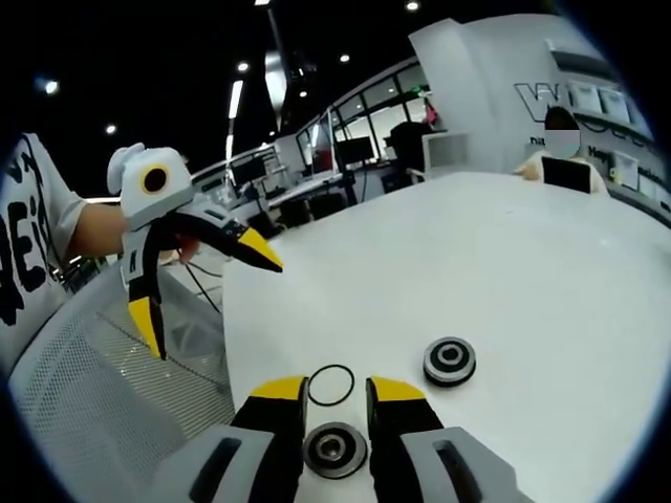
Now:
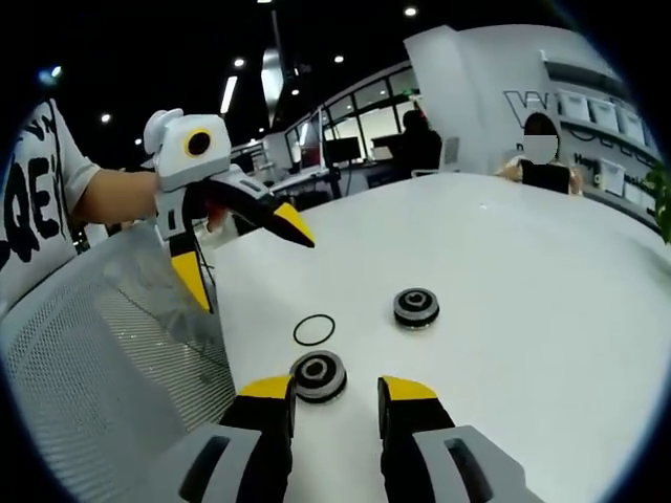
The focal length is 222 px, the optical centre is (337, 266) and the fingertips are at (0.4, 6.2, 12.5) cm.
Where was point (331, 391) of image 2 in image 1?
[350, 471]
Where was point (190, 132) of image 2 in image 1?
[145, 169]
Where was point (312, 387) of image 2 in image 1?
[330, 467]
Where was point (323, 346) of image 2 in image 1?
[340, 410]
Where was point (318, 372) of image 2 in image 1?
[334, 452]
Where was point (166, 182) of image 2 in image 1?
[130, 222]
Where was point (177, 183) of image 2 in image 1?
[141, 222]
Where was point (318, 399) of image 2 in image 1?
[336, 477]
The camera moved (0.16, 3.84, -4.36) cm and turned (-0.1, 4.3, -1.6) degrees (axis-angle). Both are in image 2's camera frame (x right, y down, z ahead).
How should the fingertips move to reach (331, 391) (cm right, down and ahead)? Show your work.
Match in image 1: (350, 471)
Lens distortion: too large to triangulate
Depth ~ 13.7 cm
Right of the camera ~ -0.4 cm
Down from the camera ~ 8.7 cm
Offset = (right, down, depth) - fingertips = (-0.4, 8.7, 13.7) - (0.4, 6.2, 12.5) = (-0.8, 2.5, 1.2) cm
Between the fingers? no
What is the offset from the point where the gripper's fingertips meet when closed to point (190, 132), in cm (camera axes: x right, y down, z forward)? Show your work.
Match in image 1: (145, 169)
Lens distortion: too large to triangulate
Depth ~ 13.5 cm
Right of the camera ~ -12.9 cm
Down from the camera ~ -11.7 cm
Offset = (right, down, depth) - fingertips = (-12.9, -11.7, 13.5) - (0.4, 6.2, 12.5) = (-13.3, -17.9, 1.0) cm
Between the fingers? no
